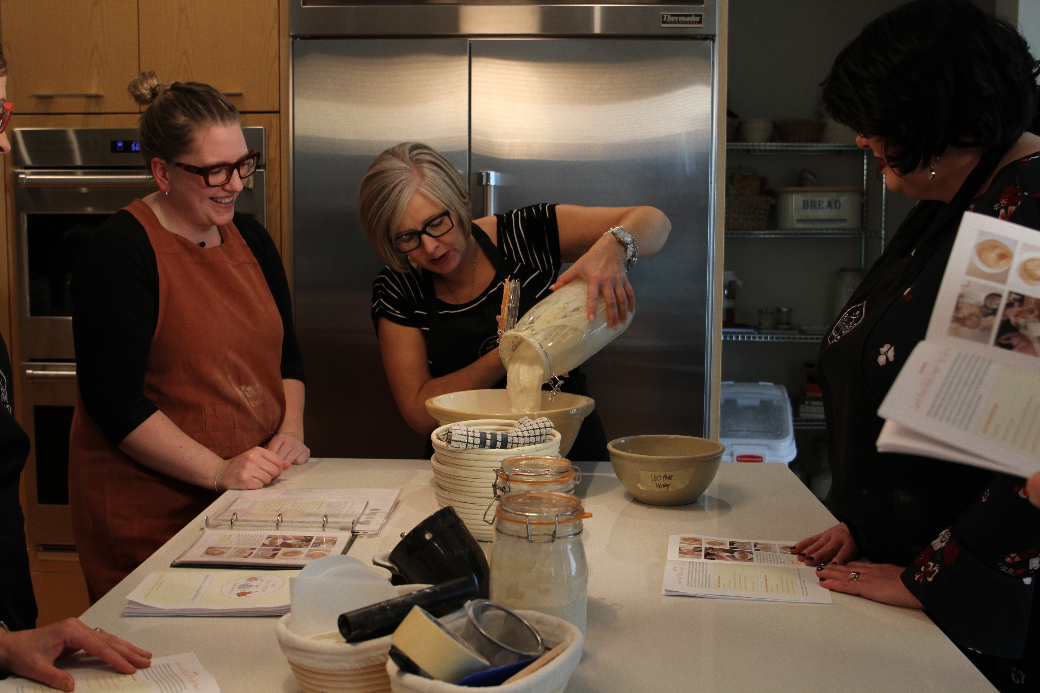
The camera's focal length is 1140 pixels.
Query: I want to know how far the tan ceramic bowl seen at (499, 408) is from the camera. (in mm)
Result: 2304 millimetres
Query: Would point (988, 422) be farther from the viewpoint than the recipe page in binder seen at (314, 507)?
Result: No
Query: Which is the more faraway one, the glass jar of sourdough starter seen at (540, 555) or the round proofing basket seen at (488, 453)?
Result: The round proofing basket
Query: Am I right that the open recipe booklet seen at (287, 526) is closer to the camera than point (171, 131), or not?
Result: Yes
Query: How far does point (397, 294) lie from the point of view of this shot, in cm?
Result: 275.4 centimetres
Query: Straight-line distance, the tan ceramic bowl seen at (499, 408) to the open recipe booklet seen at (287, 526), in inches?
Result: 20.8 inches
